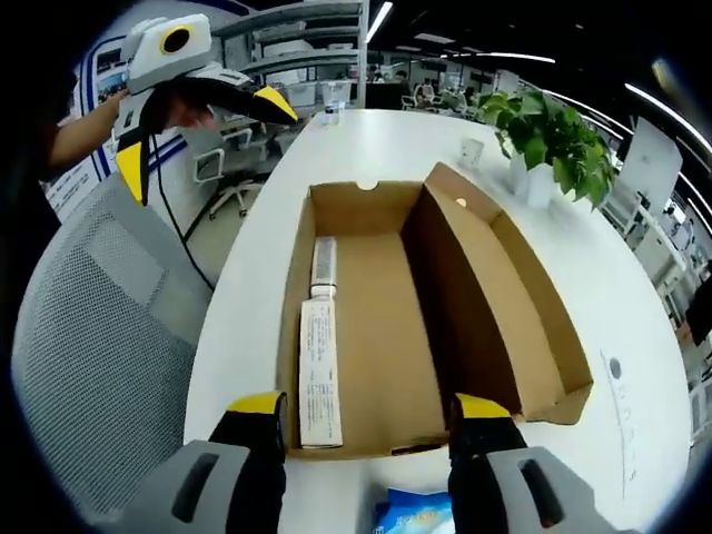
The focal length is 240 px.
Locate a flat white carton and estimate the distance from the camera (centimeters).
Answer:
[318, 373], 15.6 centimeters

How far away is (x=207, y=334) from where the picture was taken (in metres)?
0.23

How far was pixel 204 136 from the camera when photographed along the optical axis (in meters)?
1.36

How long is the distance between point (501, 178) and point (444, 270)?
527 millimetres

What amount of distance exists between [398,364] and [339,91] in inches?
85.10

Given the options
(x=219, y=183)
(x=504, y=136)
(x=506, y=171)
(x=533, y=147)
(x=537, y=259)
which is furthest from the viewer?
(x=219, y=183)

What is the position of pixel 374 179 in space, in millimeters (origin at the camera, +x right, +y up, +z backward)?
(15, 231, -475)

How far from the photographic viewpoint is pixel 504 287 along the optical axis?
0.718 ft

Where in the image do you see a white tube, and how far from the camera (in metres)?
(323, 267), 0.264 metres

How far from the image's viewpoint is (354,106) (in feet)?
5.21

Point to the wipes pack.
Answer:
(414, 513)

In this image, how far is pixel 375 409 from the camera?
0.19m

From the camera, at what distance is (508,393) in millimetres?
131

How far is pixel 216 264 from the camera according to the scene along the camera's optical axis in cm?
135.4

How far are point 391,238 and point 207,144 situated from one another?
2.17 m

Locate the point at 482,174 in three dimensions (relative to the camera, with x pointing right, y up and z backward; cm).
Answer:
(32.5, 31.7, -55.6)

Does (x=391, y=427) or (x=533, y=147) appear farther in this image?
(x=533, y=147)

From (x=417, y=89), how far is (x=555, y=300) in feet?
18.50

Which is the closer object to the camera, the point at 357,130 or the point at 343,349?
the point at 343,349

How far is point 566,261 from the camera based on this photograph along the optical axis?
1.133 ft
